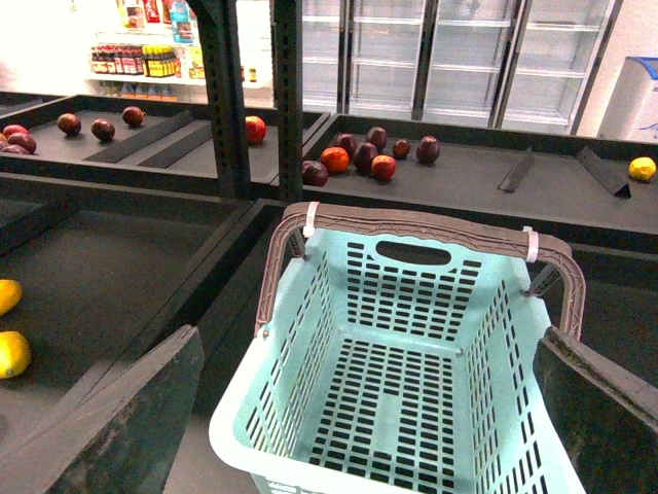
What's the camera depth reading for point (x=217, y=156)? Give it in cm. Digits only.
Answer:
92.9
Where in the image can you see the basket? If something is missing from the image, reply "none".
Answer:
(x=514, y=341)
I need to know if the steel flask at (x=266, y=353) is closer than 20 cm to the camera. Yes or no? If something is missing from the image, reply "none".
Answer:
none
